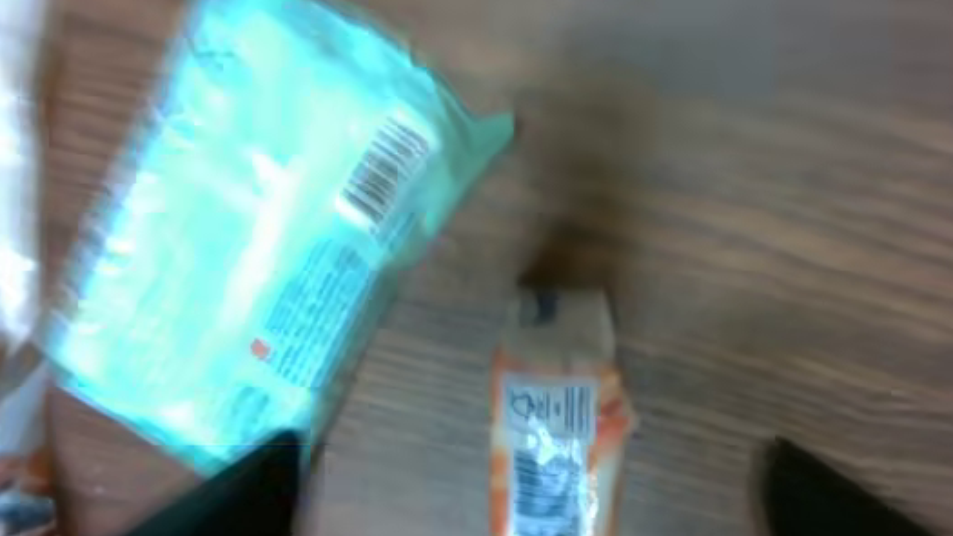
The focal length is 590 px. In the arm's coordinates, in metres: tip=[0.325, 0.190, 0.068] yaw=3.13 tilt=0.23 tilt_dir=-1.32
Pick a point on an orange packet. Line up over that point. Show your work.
Orange packet: at (565, 418)
Where the gripper would land: (543, 405)
Error right in the picture ≈ 0.005 m
Error up in the picture ≈ -0.002 m
Picture right, in the arm's axes = (cos(yaw), sin(yaw)) = (cos(3.13), sin(3.13)) = (-1.000, 0.012)
Picture up, in the arm's axes = (-sin(yaw), cos(yaw)) = (-0.012, -1.000)
Move = error right * picture right + error up * picture up = 0.005 * (-1.000, 0.012) + (-0.002) * (-0.012, -1.000) = (-0.005, 0.002) m
New position = tip + move = (0.325, 0.190) + (-0.005, 0.002) = (0.320, 0.192) m
Length of the move = sqrt((-0.005)^2 + 0.002^2) = 0.005 m
Already lined up (within 0.02 m)? 0.005 < 0.02, so yes
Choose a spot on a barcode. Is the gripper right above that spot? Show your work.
Barcode: at (391, 164)
Where the gripper would land: (543, 405)
Error right in the picture ≈ -0.039 m
Error up in the picture ≈ 0.045 m
Picture right, in the arm's axes = (cos(yaw), sin(yaw)) = (cos(3.13), sin(3.13)) = (-1.000, 0.012)
Picture up, in the arm's axes = (-sin(yaw), cos(yaw)) = (-0.012, -1.000)
Move = error right * picture right + error up * picture up = -0.039 * (-1.000, 0.012) + 0.045 * (-0.012, -1.000) = (0.038, -0.045) m
New position = tip + move = (0.325, 0.190) + (0.038, -0.045) = (0.363, 0.145) m
Length of the move = sqrt(0.038^2 + (-0.045)^2) = 0.059 m
Lined up (within 0.02 m)? 0.059 >= 0.02, so no
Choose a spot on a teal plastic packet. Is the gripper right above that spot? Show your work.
Teal plastic packet: at (307, 155)
Where the gripper would land: (543, 405)
Error right in the picture ≈ -0.060 m
Error up in the picture ≈ 0.046 m
Picture right, in the arm's axes = (cos(yaw), sin(yaw)) = (cos(3.13), sin(3.13)) = (-1.000, 0.012)
Picture up, in the arm's axes = (-sin(yaw), cos(yaw)) = (-0.012, -1.000)
Move = error right * picture right + error up * picture up = -0.060 * (-1.000, 0.012) + 0.046 * (-0.012, -1.000) = (0.059, -0.047) m
New position = tip + move = (0.325, 0.190) + (0.059, -0.047) = (0.384, 0.143) m
Length of the move = sqrt(0.059^2 + (-0.047)^2) = 0.075 m
Lined up (within 0.02 m)? 0.075 >= 0.02, so no
